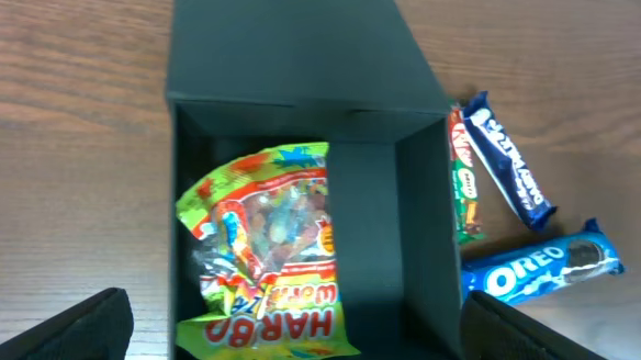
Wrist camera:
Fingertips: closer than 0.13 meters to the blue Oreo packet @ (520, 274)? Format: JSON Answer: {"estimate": false}
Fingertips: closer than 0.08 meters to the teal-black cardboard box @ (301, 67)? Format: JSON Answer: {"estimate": false}
